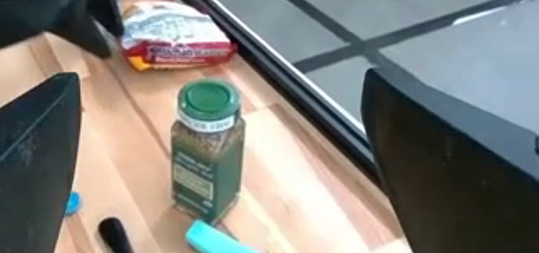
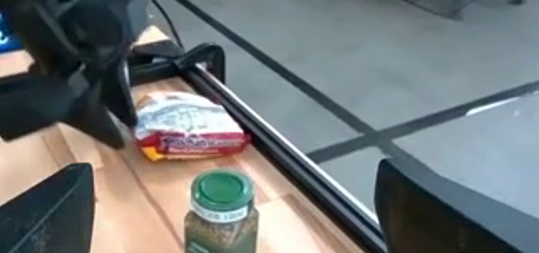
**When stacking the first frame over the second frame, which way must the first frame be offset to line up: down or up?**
down

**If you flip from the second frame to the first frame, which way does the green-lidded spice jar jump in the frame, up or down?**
up

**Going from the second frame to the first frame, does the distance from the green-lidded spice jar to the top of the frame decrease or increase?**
decrease

